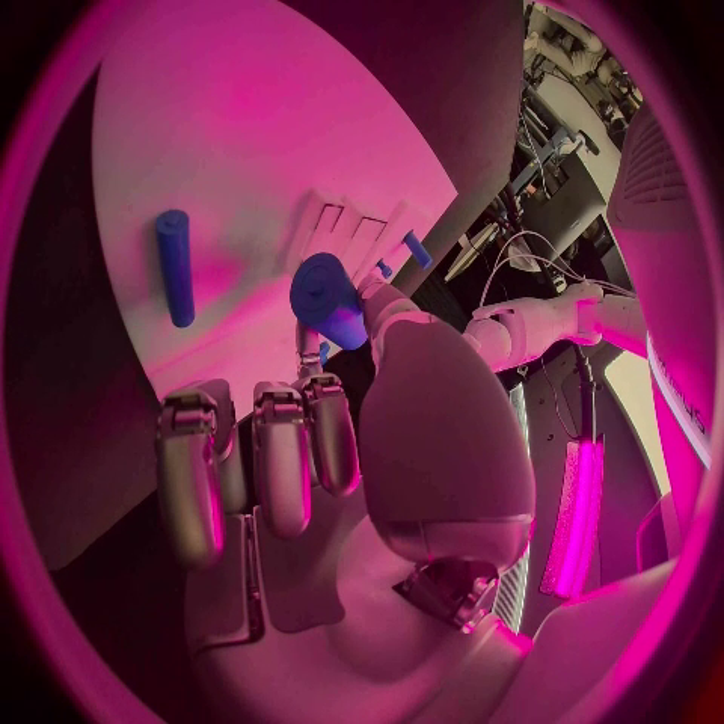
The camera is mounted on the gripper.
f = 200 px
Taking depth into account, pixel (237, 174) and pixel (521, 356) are 0.50 m apart.
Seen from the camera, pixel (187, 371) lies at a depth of 0.13 m.
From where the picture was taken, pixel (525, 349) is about 0.34 m away.
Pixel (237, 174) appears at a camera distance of 0.07 m.
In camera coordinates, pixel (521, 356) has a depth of 0.35 m.
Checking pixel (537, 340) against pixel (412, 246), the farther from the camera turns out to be pixel (537, 340).
